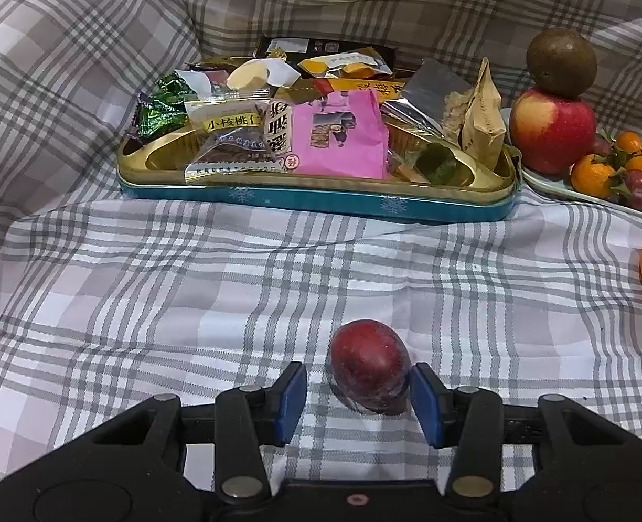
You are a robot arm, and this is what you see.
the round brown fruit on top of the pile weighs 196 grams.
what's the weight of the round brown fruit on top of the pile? it weighs 196 grams.
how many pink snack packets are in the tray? just one
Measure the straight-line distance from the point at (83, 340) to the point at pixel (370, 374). 16.3 cm
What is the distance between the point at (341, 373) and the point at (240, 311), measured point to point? 7.0 cm
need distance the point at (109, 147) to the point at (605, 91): 47.9 cm
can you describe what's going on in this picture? a black gripper with blue pads is reaching around a dark red, plum-like fruit on a checkered cloth. behind it there's a shallow tray full of wrapped snacks. off to the right is a plate of fruit with a round brown one sitting on top of a red and yellow one.
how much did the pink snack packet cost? there's no way to tell its price from the photo.
